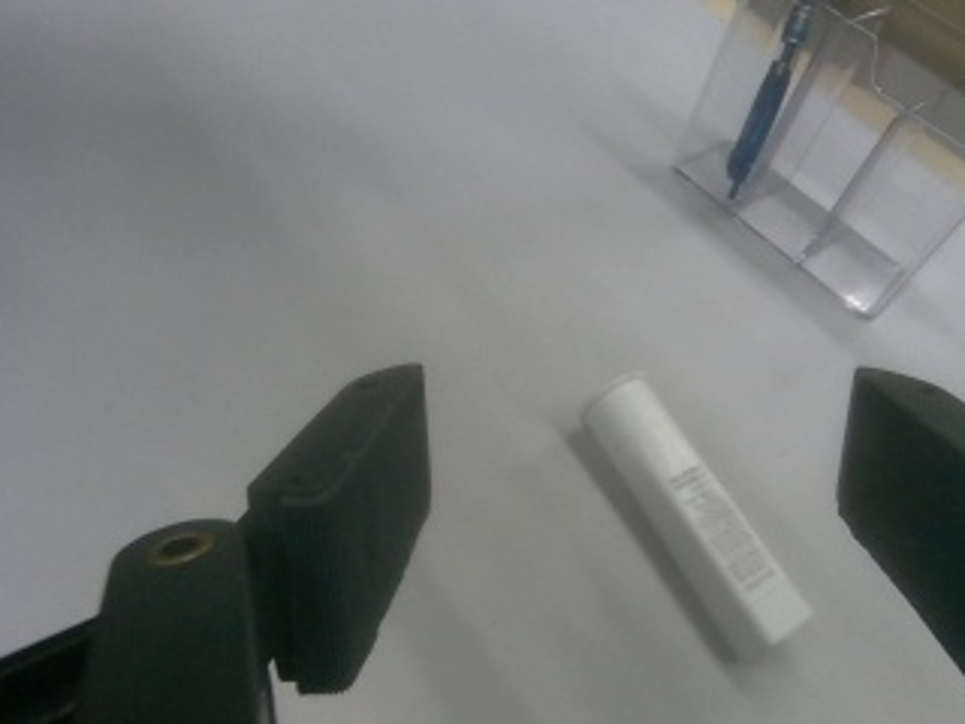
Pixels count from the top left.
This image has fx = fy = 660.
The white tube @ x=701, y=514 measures 25 millimeters across.
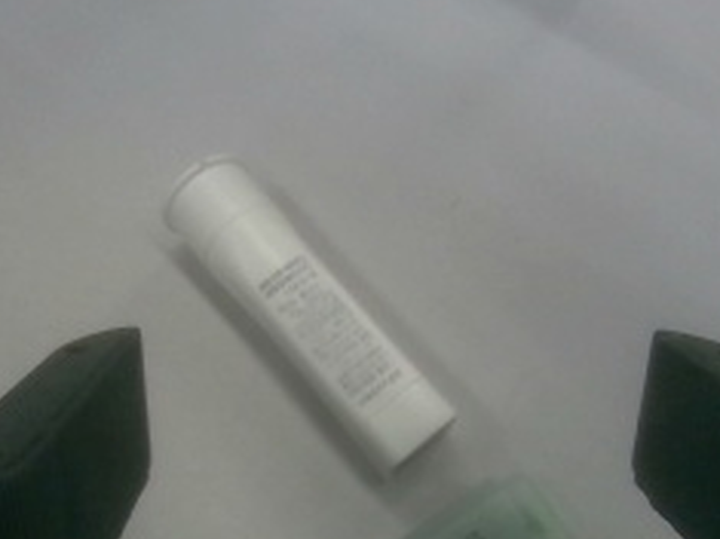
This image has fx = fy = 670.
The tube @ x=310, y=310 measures 20 millimeters across.
